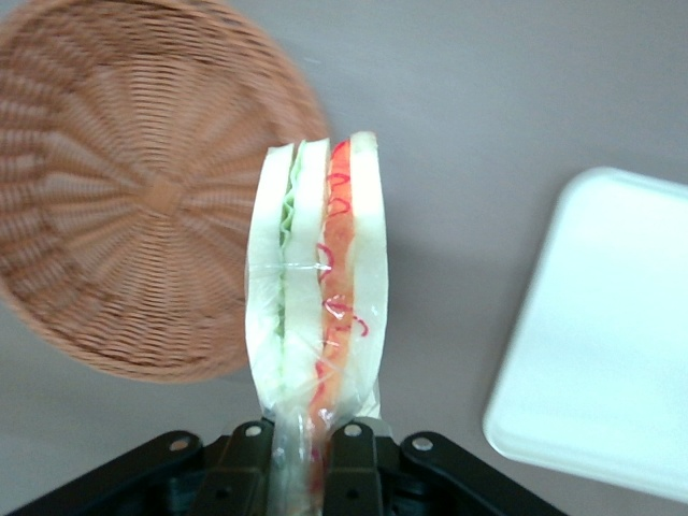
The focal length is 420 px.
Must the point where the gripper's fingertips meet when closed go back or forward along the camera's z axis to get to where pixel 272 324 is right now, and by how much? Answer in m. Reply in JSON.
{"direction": "back", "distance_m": 0.033}

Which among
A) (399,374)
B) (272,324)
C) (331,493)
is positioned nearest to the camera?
(331,493)

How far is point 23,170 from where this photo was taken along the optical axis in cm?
33.4

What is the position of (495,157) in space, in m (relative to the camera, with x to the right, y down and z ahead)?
(0.120, -0.086, 0.336)

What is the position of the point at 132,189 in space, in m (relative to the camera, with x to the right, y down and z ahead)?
(-0.178, -0.061, 0.344)

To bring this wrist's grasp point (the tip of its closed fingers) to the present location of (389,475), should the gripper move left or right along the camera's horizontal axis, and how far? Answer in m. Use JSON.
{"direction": "right", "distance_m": 0.023}

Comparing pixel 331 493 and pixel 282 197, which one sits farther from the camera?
pixel 282 197

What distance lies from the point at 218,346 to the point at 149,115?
0.631 ft

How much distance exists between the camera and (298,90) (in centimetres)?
27.5

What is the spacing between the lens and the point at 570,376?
1.210 ft

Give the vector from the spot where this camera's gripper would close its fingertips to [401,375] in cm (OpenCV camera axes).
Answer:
(6.2, 5.1, 21.9)

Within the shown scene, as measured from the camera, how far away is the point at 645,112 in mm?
322

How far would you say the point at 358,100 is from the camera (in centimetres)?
33.1

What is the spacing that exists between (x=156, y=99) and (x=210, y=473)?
0.315 meters

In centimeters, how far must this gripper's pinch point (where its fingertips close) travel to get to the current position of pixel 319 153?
9.6

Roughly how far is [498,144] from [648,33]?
0.427 ft

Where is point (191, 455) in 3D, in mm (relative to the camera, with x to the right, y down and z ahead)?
(-40, 49, 106)

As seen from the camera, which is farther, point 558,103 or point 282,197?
point 558,103

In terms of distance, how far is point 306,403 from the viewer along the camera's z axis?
12.2 centimetres

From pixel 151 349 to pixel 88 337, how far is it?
0.167ft

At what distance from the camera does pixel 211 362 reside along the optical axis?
330 mm

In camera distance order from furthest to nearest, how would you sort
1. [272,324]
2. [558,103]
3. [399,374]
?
[399,374] → [558,103] → [272,324]

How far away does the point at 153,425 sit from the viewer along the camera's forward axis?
410 mm

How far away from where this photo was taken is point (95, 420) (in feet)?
1.352

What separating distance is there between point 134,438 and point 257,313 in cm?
37.2

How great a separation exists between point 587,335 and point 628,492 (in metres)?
0.170

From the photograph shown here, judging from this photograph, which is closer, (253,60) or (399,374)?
(253,60)
